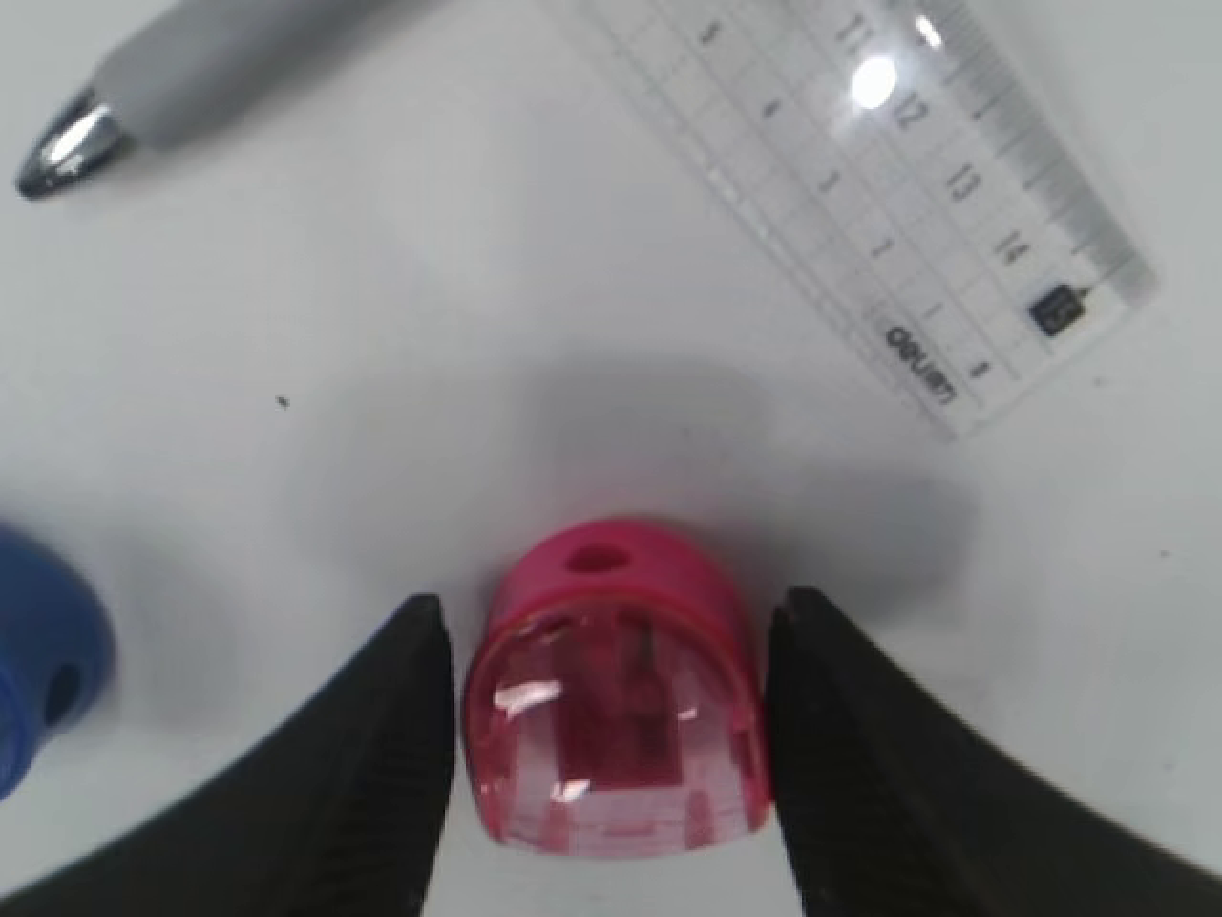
1. What does the pink pencil sharpener measure across?
3.5 cm.
2. What's the depth to the pink pencil sharpener?
11.1 cm.
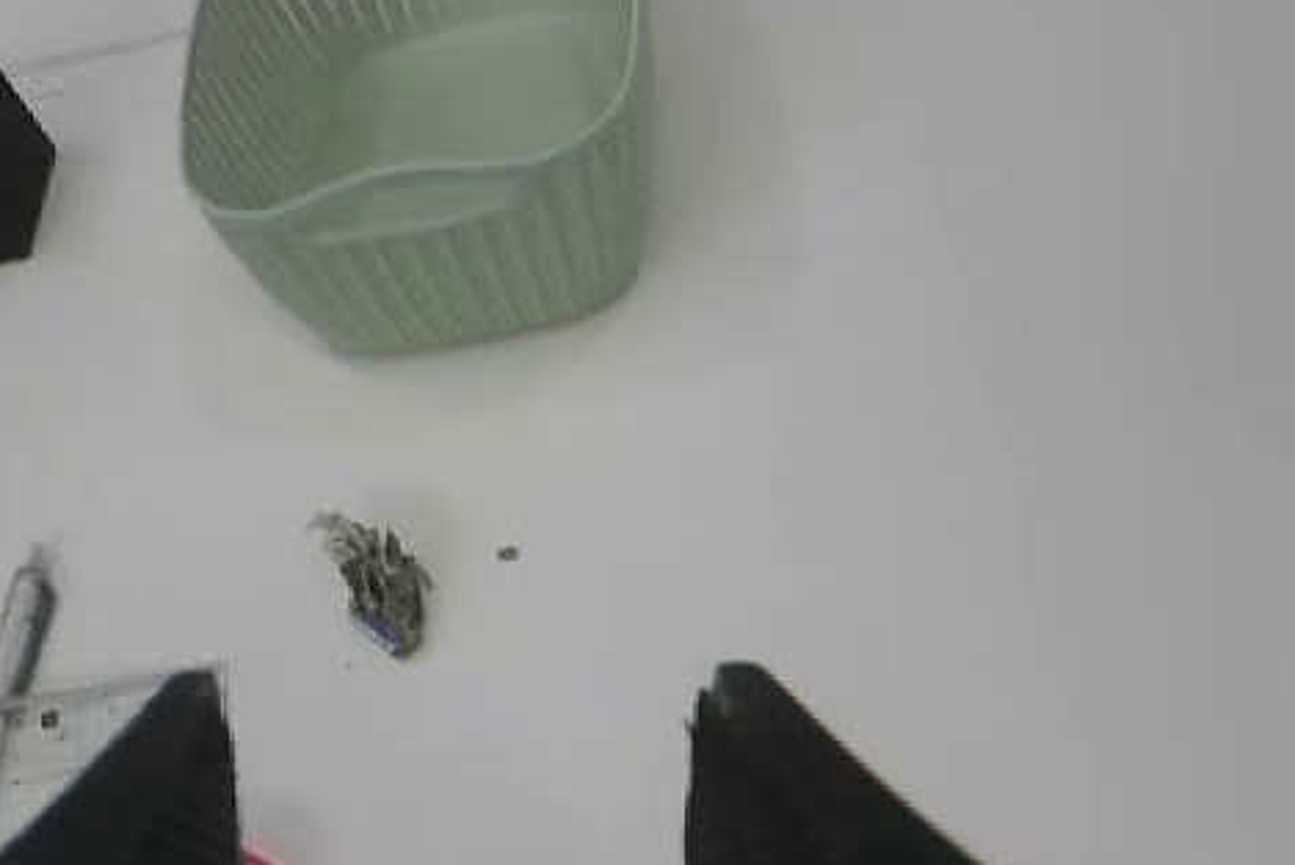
3. What does the paper scraps measure across?
2.4 cm.
4. What's the depth to the basket?
42.4 cm.
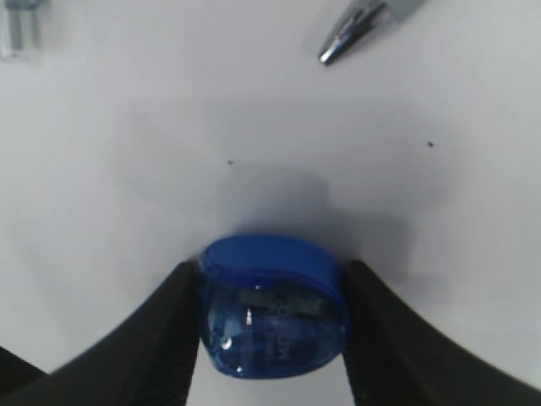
5. What does the blue pencil sharpener measure across?
3.7 cm.
6. What's the depth to the blue pencil sharpener?
10.1 cm.
